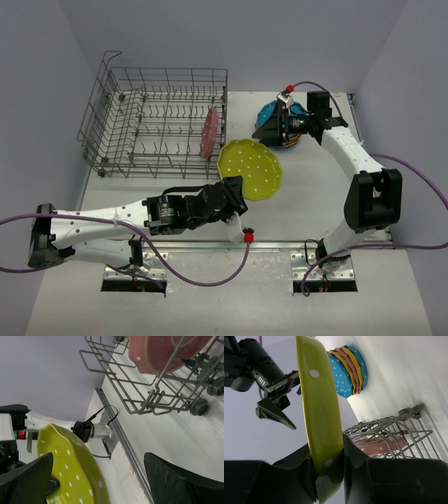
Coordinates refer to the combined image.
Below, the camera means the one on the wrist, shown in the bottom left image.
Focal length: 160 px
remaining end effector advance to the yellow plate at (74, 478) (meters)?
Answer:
Estimated 0.023 m.
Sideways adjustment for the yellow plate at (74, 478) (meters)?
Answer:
About 0.037 m left, I think.
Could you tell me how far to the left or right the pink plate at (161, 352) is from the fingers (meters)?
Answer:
It's 0.094 m right.
